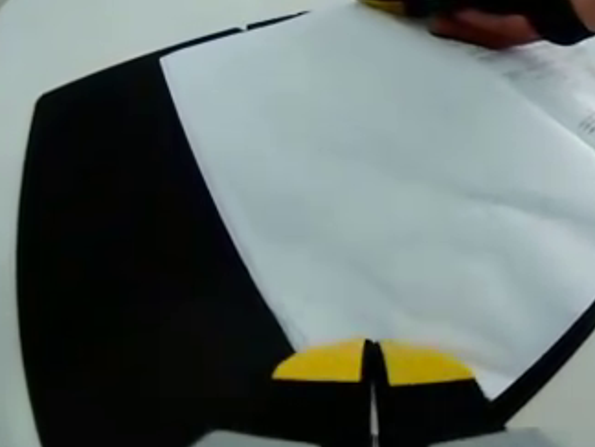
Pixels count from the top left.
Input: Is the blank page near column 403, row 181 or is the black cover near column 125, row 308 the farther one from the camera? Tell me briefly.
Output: The blank page is deeper.
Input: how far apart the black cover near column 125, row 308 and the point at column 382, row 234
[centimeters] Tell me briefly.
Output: Close to 11 cm.
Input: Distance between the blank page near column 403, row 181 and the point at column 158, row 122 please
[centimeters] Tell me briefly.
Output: Somewhere around 14 cm.
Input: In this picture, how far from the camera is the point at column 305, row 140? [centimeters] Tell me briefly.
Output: Around 19 cm.
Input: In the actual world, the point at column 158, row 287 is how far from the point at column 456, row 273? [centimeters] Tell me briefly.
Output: roughly 12 cm
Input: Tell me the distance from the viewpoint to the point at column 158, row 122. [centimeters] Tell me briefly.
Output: About 22 cm.
